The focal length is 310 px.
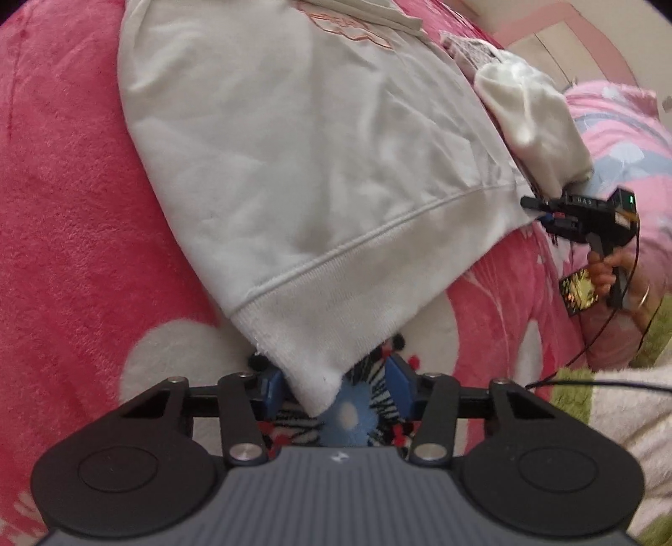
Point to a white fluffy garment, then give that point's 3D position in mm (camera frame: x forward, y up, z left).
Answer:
(534,122), at (458, 317, -374)

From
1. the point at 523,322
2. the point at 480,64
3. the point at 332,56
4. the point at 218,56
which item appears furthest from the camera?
the point at 480,64

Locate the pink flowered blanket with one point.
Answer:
(63,201)

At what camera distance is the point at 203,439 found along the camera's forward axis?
12.7 centimetres

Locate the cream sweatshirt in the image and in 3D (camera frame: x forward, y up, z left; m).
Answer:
(303,159), at (0.176, 0.076, 0.022)

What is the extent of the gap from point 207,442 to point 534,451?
0.445ft

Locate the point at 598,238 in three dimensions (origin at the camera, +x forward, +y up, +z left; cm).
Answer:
(33.1, 7.0, -36.8)

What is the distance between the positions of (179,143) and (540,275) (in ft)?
1.528

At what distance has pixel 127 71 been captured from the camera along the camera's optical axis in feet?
0.392

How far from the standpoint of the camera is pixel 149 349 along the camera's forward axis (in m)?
0.121

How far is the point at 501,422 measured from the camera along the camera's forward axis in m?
0.070

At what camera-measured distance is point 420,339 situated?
8.36 inches

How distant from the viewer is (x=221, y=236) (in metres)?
0.139

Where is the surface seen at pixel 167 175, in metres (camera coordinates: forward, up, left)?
(0.130, 0.055, 0.084)

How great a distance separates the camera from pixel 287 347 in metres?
0.143

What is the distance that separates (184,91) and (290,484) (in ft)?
0.630

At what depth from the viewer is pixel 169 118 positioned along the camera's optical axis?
0.134m

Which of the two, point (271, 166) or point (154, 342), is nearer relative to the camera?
point (154, 342)

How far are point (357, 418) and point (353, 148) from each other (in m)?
0.177

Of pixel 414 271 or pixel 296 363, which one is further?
pixel 414 271
